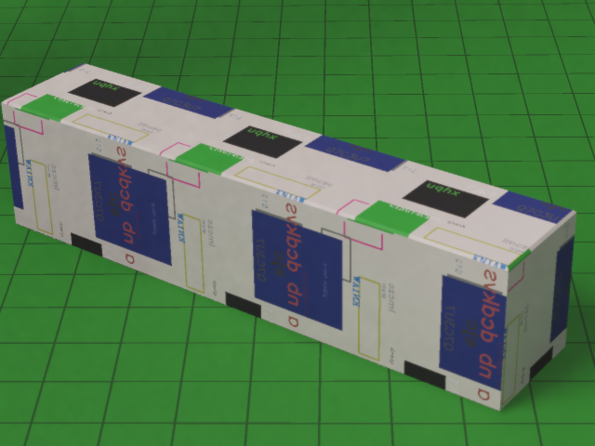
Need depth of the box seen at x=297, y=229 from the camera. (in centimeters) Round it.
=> That's 43cm.
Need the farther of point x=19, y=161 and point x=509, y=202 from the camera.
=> point x=19, y=161
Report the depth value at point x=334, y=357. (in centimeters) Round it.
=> Roughly 44cm.
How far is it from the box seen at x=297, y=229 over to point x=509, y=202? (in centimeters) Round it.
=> Looks like 6cm.
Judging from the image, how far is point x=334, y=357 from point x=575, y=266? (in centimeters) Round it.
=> Close to 9cm.
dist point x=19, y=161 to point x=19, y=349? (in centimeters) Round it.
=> Somewhere around 8cm.
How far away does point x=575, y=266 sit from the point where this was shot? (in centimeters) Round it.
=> Point x=575, y=266 sits about 49cm away.
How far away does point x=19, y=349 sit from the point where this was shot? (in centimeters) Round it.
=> Its depth is about 45cm.
